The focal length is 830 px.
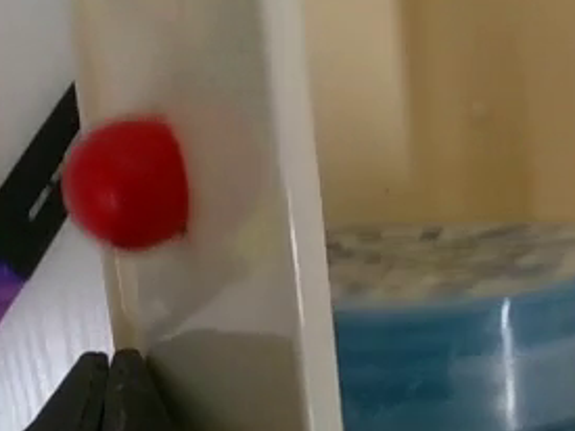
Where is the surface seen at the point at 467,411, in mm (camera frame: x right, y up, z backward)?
(22, -25, -107)

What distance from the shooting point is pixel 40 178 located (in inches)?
11.28

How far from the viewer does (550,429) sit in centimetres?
11.1

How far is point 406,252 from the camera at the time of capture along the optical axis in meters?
0.135

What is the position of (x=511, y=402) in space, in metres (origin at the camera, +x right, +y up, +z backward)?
(0.028, -0.024, -0.109)

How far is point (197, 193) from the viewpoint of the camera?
0.341 feet

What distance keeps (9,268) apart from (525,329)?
0.702 ft

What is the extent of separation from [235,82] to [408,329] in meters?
0.040

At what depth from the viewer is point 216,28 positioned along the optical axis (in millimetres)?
91

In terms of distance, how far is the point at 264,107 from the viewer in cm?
8.2

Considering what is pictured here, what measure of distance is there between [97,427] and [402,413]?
0.039 meters

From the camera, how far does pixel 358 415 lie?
0.107 metres

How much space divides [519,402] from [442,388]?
10 millimetres

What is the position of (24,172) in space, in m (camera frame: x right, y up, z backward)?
(-0.094, 0.016, -0.287)

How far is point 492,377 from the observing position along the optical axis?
108mm

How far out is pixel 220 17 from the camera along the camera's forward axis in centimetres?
8.9

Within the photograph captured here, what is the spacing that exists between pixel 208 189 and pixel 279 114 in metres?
0.022
